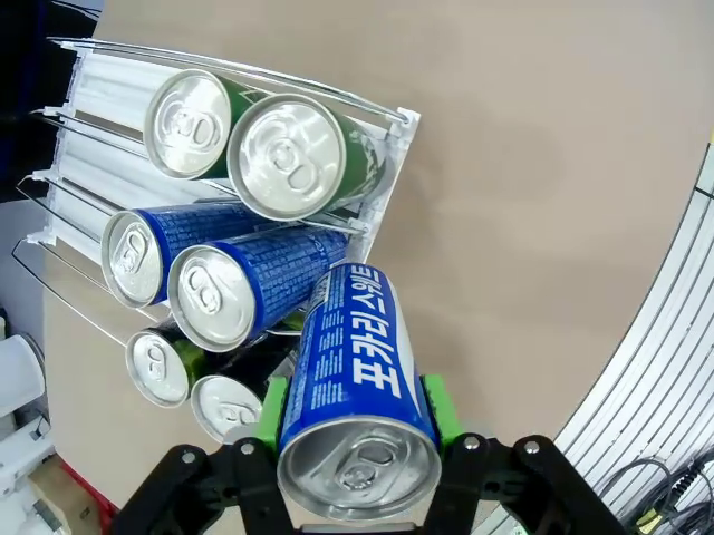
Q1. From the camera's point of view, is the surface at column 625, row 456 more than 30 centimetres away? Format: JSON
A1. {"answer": true}

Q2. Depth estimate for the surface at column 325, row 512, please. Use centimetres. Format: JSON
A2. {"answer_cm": 11.2}

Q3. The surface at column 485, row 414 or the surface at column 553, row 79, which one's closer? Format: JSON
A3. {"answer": "surface at column 553, row 79"}

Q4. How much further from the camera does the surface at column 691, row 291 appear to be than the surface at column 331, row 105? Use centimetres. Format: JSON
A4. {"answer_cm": 8.4}

